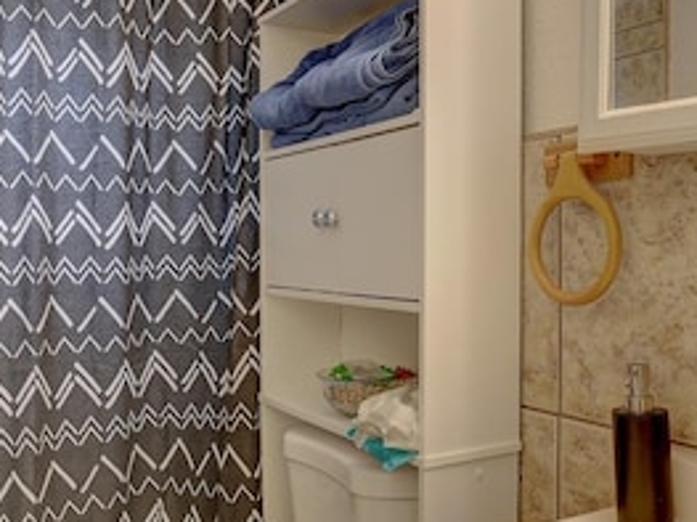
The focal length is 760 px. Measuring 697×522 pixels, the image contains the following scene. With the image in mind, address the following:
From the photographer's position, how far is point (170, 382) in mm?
1772

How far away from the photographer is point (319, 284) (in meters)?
1.44

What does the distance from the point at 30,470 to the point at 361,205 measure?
952 mm

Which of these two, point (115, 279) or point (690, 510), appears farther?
point (115, 279)

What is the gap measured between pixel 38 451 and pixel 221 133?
0.81m

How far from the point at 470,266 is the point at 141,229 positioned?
891 millimetres

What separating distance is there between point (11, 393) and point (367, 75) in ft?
3.37

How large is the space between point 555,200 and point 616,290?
0.50 ft

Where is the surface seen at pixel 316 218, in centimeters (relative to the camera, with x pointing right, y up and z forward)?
(-6, 8, 141)

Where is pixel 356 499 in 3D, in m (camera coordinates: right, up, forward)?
(0.02, -0.41, 1.32)

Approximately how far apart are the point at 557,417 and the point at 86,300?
41.9 inches

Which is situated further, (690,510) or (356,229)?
(356,229)

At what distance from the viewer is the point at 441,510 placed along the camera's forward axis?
1.15 m

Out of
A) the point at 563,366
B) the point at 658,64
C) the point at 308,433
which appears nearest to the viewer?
the point at 658,64

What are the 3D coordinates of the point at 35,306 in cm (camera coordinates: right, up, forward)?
(-67, -10, 165)

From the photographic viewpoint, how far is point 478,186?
116 cm

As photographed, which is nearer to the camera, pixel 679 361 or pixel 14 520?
pixel 679 361

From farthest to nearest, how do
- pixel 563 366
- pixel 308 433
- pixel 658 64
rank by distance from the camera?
pixel 308 433, pixel 563 366, pixel 658 64

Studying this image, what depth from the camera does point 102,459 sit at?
67.4 inches

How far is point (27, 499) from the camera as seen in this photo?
1644 mm

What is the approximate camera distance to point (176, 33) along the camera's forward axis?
5.80ft

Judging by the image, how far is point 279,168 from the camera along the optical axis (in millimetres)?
1588

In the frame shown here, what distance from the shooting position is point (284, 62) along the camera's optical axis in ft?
5.60
